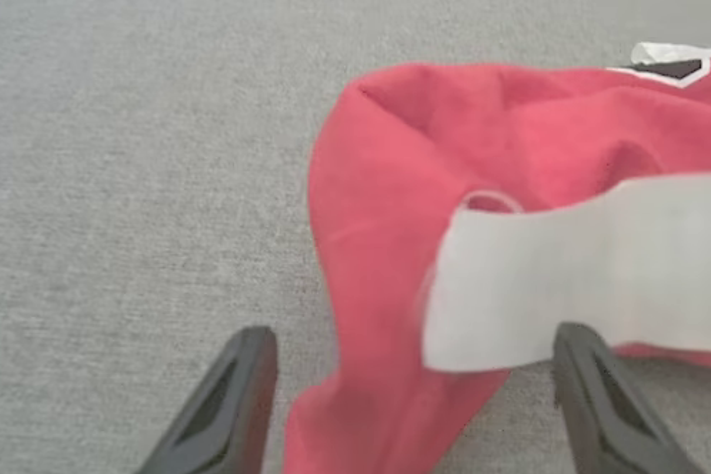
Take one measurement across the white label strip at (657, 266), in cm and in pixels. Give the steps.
Physical span: about 3.2 cm
Edge pixels: (656, 177), (659, 346)
Span in the image = sqrt((659 - 656)^2 + (346 - 177)^2) = 169 px
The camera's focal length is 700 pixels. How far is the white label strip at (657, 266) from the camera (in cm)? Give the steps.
Distance = focal length * physical span / span in the image = 700 * 3.2 / 169 = 13.3 cm
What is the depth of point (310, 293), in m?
0.184
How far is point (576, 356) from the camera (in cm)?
9.6
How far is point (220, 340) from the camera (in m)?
0.171
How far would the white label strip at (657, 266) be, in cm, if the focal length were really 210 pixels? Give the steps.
Distance = focal length * physical span / span in the image = 210 * 3.2 / 169 = 4.0 cm
